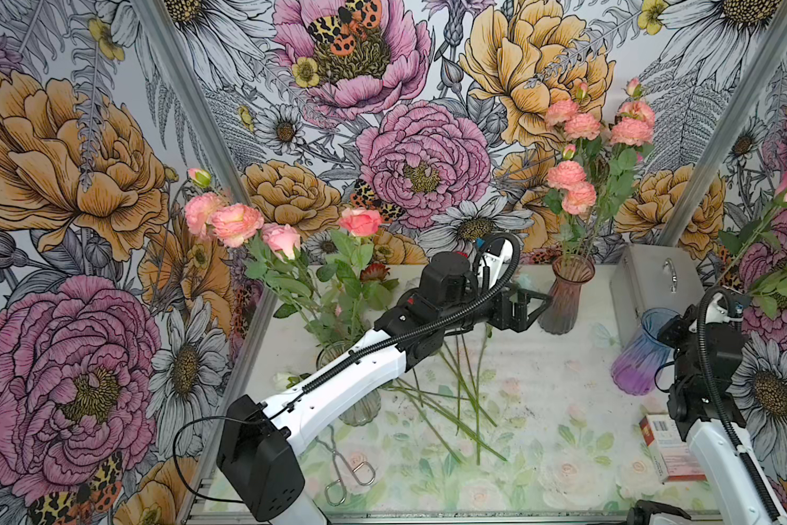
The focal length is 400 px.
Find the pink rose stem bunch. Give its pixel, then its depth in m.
(272, 250), 0.666 m
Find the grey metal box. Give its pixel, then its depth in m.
(639, 281), 0.995 m
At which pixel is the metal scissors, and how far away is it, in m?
(335, 494), 0.825 m
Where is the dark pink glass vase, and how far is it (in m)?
(569, 271), 0.982 m
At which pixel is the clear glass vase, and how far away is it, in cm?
(364, 412), 90.2 cm
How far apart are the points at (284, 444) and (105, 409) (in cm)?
46.1
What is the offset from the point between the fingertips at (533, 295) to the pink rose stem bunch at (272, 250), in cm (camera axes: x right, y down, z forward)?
-44.2, -7.4, -4.0
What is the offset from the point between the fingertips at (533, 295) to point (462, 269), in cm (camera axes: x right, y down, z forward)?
-13.1, -3.4, -14.7
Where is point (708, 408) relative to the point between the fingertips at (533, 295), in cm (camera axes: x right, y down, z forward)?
22.2, 16.4, -13.4
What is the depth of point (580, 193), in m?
0.82
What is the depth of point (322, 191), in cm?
107.3
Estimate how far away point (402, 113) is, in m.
0.92
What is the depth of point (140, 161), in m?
0.74
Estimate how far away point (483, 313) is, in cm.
63.4
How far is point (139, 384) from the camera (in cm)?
73.6
